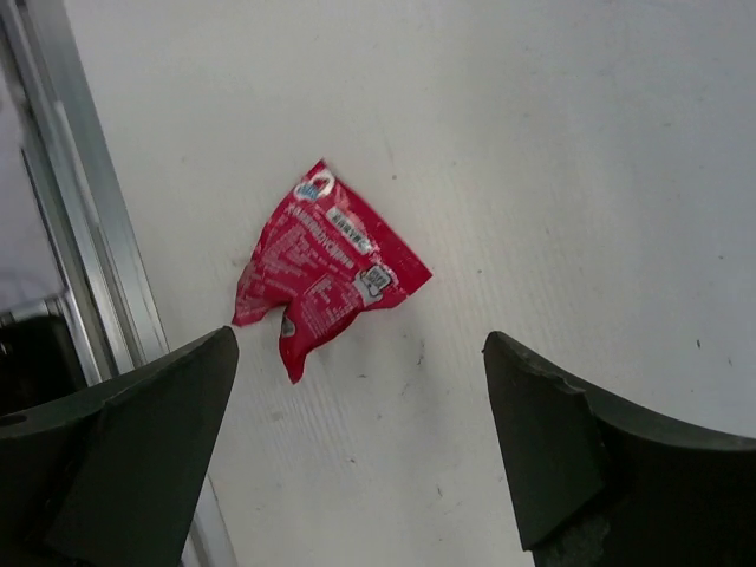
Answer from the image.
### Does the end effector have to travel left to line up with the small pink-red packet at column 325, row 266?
yes

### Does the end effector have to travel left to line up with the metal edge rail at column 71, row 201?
yes

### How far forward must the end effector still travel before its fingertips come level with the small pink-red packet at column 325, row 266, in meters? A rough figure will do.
The small pink-red packet at column 325, row 266: 0.09 meters.

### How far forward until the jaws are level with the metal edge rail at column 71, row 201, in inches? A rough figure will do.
I'd say 5 inches.

